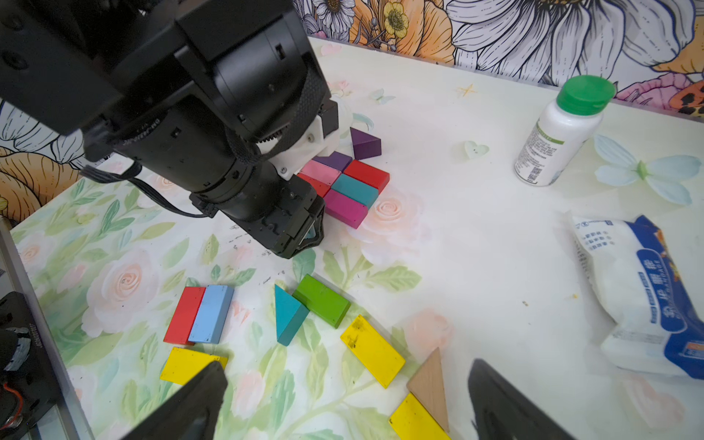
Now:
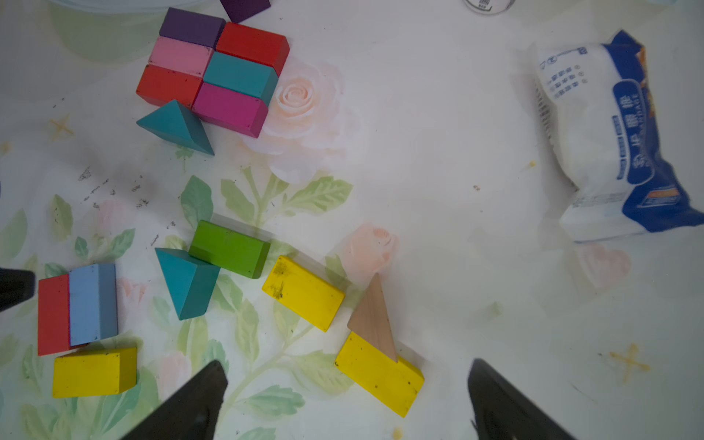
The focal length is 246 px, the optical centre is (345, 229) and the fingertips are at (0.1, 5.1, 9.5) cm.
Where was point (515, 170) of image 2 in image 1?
[559, 297]
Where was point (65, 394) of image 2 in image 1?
[168, 378]
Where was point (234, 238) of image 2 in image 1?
[328, 292]
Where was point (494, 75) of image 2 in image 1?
[539, 224]
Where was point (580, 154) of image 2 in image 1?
[615, 296]
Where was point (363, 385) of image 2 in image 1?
out of view
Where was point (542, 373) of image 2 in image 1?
out of view
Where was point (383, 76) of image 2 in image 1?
[453, 209]
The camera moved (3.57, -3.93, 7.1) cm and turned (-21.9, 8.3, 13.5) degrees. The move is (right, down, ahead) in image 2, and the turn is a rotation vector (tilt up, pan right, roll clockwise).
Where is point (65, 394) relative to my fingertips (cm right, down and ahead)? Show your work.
Match in image 1: (168, 378)
Lens distortion: small
With the camera's turn undone = (168, 378) rotated by (21.9, -8.3, -13.5) degrees = (173, 315)
Disparity in x = 173 - 65 = 108 px
Pixels from centre = 173 - 345 = -172 px
Depth = (focal length · move right - pixels from centre · move ahead) / disparity = (246 · 3.57 - (-172) · 7.1) / 108 = (878.22 - (-1221.2)) / 108 = 2099.42 / 108 = 19.4 cm
Right of the camera ≈ -22.2 cm
Down from the camera ≈ 12.1 cm
From the fingertips = (right, down, depth) - fingertips = (-22.2, 12.1, 19.4) - (0.1, 5.1, 9.5) = (-22.3, 7.0, 9.9) cm
If I closed now, would that point be between the fingertips? no
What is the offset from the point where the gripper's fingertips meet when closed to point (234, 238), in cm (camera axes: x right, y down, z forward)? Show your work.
Match in image 1: (328, 292)
Lens distortion: small
With the camera's turn undone = (328, 292) rotated by (21.9, -8.3, -13.5) degrees = (297, 204)
Disparity in x = 297 - 234 = 63 px
Pixels from centre = 297 - 345 = -48 px
Depth = (focal length · move right - pixels from centre · move ahead) / disparity = (246 · 3.57 - (-48) · 7.1) / 63 = (878.22 - (-340.8)) / 63 = 1219.02 / 63 = 19.3 cm
Right of the camera = (x - centre x) · depth / focal length = (234 - 345) · 19.3 / 246 = -8.7 cm
Down from the camera = (y - centre y) · depth / focal length = (238 - 229) · 19.3 / 246 = 0.7 cm
From the fingertips = (right, down, depth) - fingertips = (-8.7, 0.7, 19.3) - (0.1, 5.1, 9.5) = (-8.8, -4.4, 9.8) cm
If I closed now, would that point be between the fingertips? no
